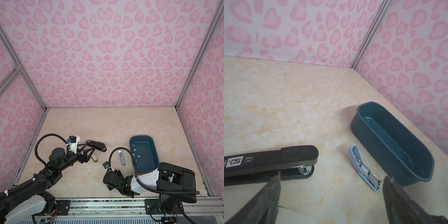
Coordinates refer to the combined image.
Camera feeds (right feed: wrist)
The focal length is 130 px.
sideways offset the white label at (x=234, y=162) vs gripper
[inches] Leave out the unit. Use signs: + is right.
-5.5

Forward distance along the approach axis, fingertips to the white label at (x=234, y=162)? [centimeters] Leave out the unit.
7.4

